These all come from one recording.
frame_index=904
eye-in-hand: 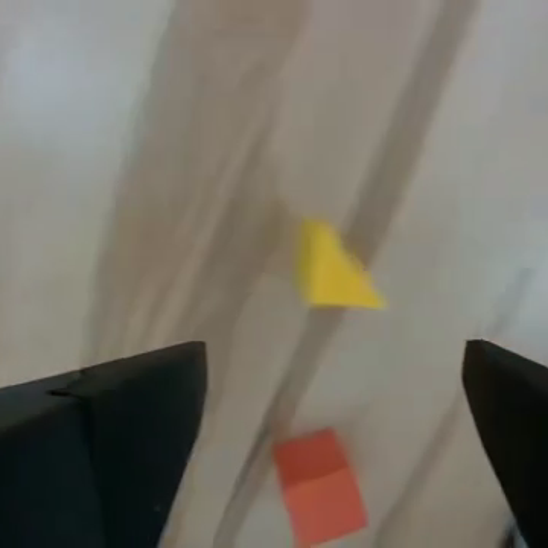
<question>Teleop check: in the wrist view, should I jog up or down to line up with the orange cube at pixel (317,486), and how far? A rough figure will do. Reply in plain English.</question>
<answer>It's 9 cm down.</answer>
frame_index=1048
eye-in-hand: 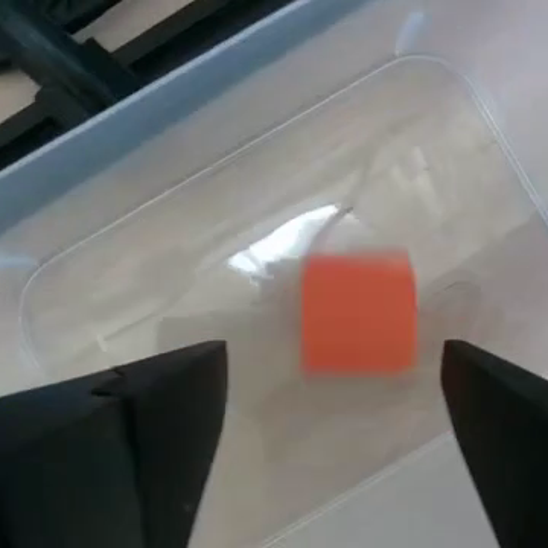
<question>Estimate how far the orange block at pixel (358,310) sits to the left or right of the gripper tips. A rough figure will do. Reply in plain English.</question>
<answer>Something like 1 cm right.</answer>
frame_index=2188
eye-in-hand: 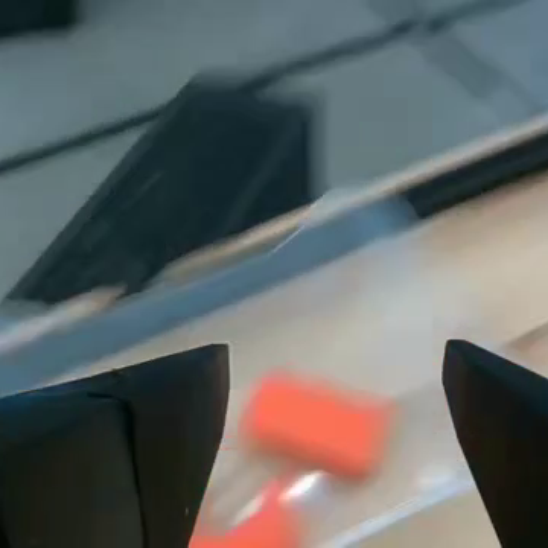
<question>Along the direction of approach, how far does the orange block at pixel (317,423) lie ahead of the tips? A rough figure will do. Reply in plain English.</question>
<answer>I'd say 9 cm.</answer>
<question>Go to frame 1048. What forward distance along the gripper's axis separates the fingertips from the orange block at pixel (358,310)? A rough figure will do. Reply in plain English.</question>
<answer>4 cm forward.</answer>
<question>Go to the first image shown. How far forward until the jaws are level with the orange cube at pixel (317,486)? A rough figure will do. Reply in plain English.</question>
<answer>Roughly 6 cm.</answer>
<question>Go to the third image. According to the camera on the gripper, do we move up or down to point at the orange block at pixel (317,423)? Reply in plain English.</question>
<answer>Move the hand down.</answer>
